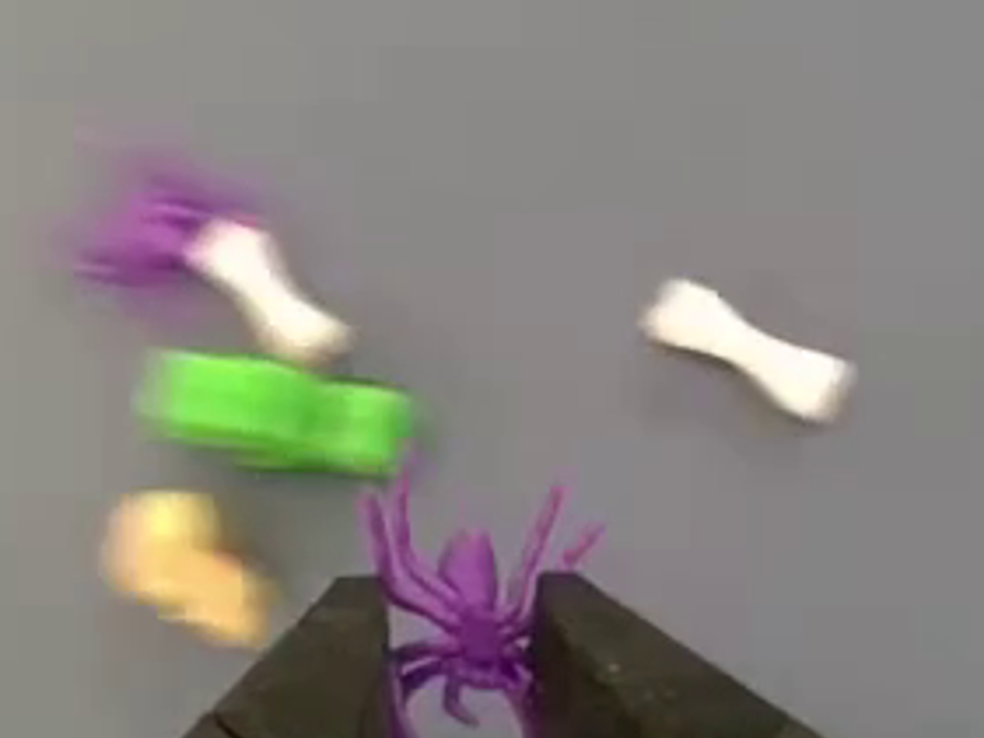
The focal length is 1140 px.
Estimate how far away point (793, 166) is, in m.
0.16
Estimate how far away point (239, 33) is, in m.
0.19
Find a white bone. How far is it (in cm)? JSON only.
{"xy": [691, 323], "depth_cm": 15.8}
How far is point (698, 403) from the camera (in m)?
0.16
